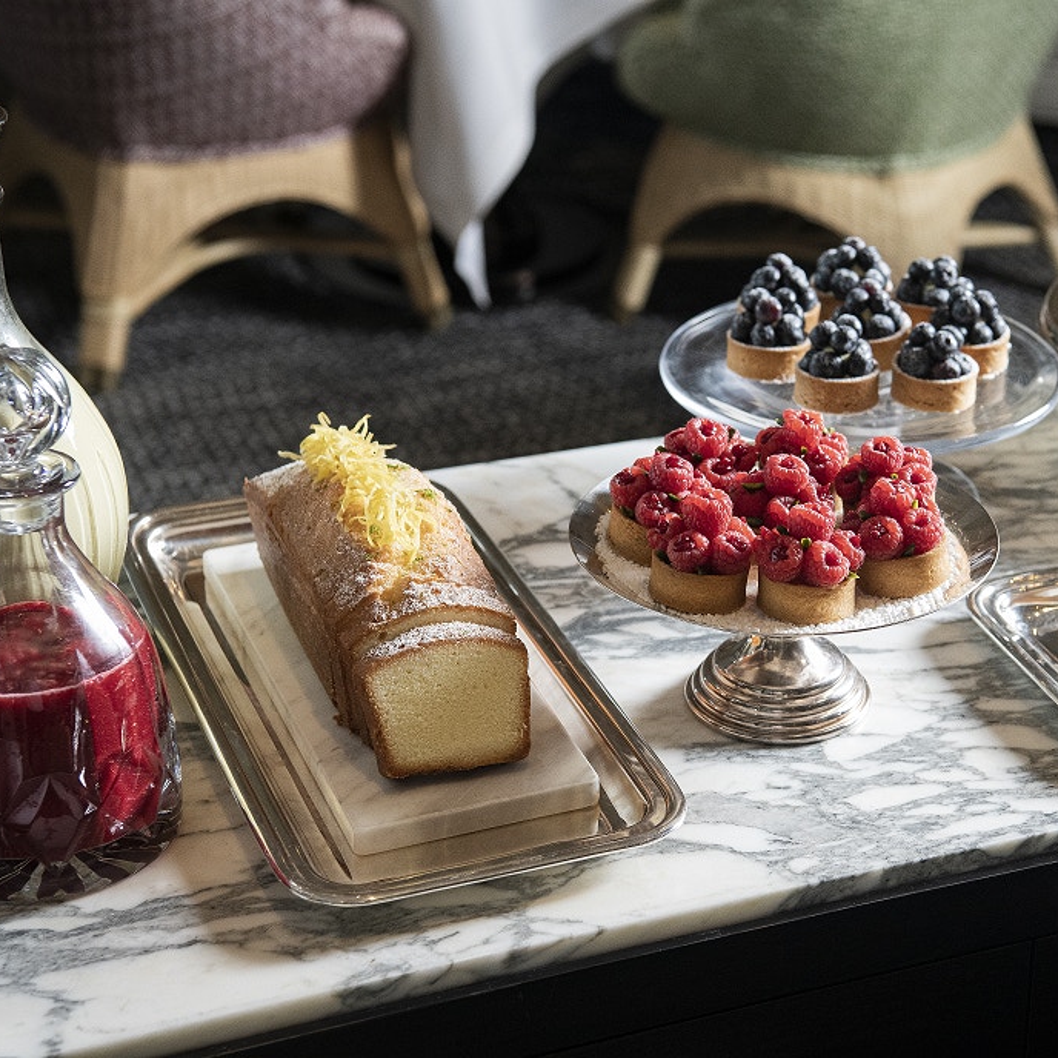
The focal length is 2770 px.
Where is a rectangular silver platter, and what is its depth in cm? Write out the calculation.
Pixel: (300, 808)
Edges: (125, 574), (648, 841)
Size in the image = sqrt((648 - 125)^2 + (841 - 574)^2) = 587 px
Physical size ≈ 33.4 cm
Depth = focal length * physical size / size in the image = 2770 * 33.4 / 587 = 157.6 cm
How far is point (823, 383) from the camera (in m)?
1.843
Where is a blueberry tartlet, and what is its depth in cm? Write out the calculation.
Pixel: (837, 368)
Edges: (832, 411), (843, 312)
Size in the image = sqrt((843 - 832)^2 + (411 - 312)^2) = 100 px
Physical size ≈ 6.6 cm
Depth = focal length * physical size / size in the image = 2770 * 6.6 / 100 = 182.8 cm
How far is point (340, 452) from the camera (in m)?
1.622
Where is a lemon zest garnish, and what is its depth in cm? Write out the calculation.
Pixel: (368, 488)
Edges: (314, 425), (420, 552)
Size in the image = sqrt((420 - 314)^2 + (552 - 425)^2) = 165 px
Physical size ≈ 9.5 cm
Depth = focal length * physical size / size in the image = 2770 * 9.5 / 165 = 159.5 cm
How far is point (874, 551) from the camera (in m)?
1.564
